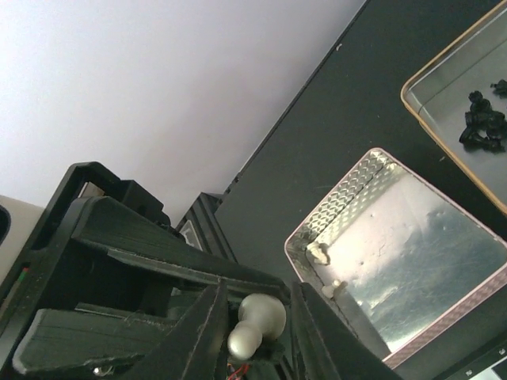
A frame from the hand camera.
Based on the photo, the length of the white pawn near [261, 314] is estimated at 2 centimetres.
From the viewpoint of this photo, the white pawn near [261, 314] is 10 centimetres away.
